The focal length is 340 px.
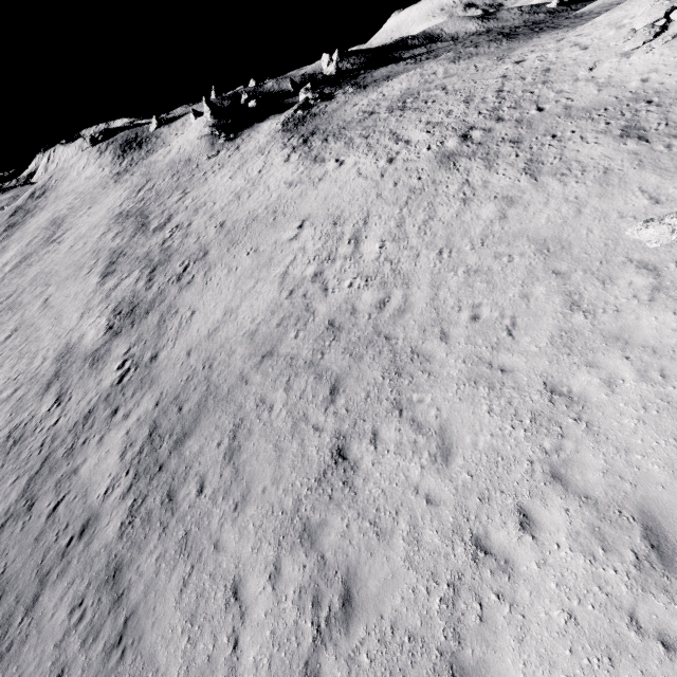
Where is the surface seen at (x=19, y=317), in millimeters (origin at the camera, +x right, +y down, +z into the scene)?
(-26028, -1683, 27625)

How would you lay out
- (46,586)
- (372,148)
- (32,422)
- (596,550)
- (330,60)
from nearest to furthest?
1. (596,550)
2. (46,586)
3. (32,422)
4. (372,148)
5. (330,60)

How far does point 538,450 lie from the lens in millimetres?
7801

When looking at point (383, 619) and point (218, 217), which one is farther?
point (218, 217)

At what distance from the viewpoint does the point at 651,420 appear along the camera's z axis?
7164 millimetres

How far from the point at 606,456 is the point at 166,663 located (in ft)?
34.9

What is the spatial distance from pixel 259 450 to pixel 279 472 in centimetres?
122

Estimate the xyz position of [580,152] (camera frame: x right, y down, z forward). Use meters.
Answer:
(10.38, -7.97, 14.54)

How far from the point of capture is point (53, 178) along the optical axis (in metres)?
71.6

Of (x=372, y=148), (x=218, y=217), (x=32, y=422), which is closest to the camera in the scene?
(x=32, y=422)

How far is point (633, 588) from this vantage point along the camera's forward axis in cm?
564

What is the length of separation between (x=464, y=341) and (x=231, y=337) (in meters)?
10.4

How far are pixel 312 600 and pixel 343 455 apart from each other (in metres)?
3.43

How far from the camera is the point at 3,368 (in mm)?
21750

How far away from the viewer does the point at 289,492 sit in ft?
31.5

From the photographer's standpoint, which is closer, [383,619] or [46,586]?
[383,619]

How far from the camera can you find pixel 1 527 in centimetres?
1209

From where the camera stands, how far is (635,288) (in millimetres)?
9492

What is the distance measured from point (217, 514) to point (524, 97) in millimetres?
26382

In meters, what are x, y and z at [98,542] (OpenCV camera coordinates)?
(-7.39, 6.28, 10.45)

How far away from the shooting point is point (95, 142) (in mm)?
76125

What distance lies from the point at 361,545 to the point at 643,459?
619cm

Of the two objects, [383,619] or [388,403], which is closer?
[383,619]
